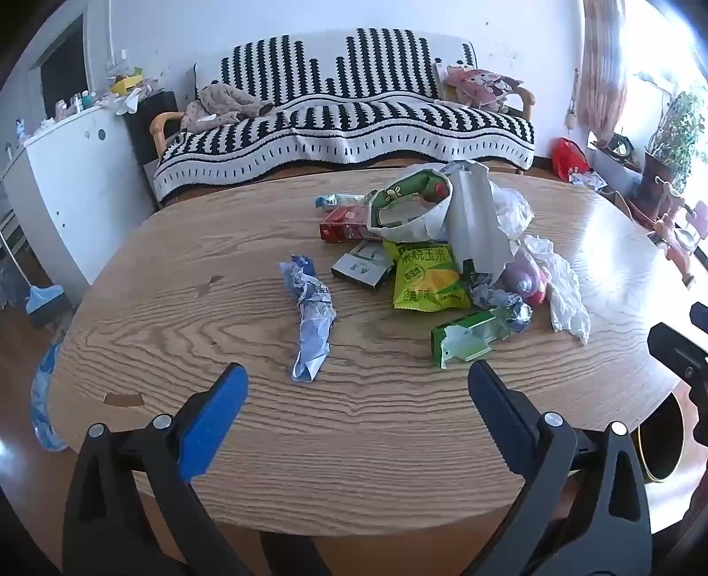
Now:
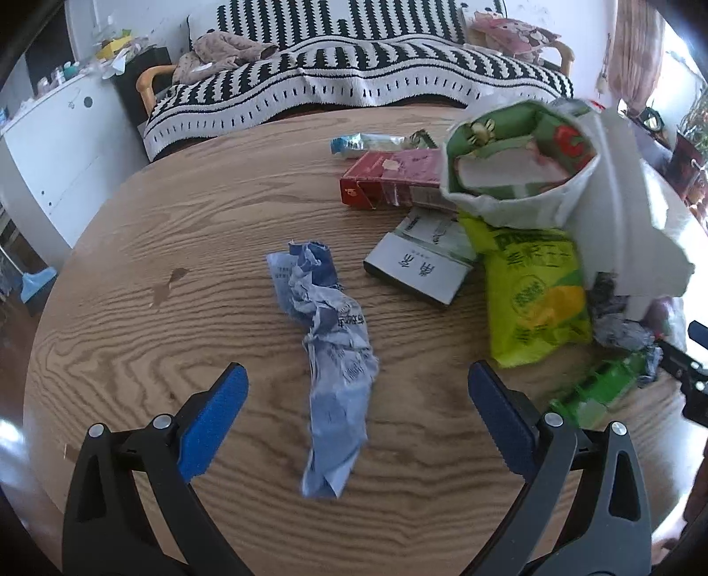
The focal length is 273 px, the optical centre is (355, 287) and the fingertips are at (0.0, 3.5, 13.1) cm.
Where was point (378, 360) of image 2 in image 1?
[335, 311]
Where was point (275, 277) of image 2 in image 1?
[283, 274]
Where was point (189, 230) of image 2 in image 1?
[220, 253]
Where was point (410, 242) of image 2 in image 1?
[358, 258]
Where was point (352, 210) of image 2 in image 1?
[327, 243]
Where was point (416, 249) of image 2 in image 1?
[360, 261]
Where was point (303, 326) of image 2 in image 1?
[298, 301]
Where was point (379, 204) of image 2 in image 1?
[342, 238]
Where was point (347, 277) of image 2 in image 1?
[322, 278]
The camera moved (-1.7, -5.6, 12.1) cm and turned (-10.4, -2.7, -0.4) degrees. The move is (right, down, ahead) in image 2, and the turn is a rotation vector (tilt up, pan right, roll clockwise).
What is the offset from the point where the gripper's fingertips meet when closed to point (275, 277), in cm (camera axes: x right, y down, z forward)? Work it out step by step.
In image 1: (283, 274)
Lens distortion: small
With the camera's turn undone = (283, 274) rotated by (10.4, 2.7, 0.4) degrees = (295, 223)
Parallax in y = 223 - 277 = -54 px
Pixels from centre = 223 - 287 = -64 px
Depth = (focal length * move down - pixels from centre * move ahead) / parallax = (273 * (-5.6) - (-64) * 12.1) / (-54) = (-1528.8 - (-774.4)) / (-54) = -754.4 / (-54) = 14.0 cm
Right of the camera = (x - centre x) * depth / focal length = (275 - 355) * 14.0 / 273 = -4.1 cm
Down from the camera = (y - centre y) * depth / focal length = (277 - 287) * 14.0 / 273 = -0.5 cm
Offset = (right, down, depth) - fingertips = (-4.1, -0.5, 14.0) - (0.0, 3.5, 13.1) = (-4.1, -4.0, 0.9) cm
Would closing now pinch that exact spot? no
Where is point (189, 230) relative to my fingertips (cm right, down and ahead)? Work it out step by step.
In image 1: (220, 253)
Lens distortion: too large to triangulate
Estimated depth: about 21.0 cm
Right of the camera: about -15.0 cm
Down from the camera: about -5.2 cm
Offset = (right, down, depth) - fingertips = (-15.0, -5.2, 21.0) - (0.0, 3.5, 13.1) = (-15.0, -8.7, 7.9) cm
Would closing now pinch that exact spot? no
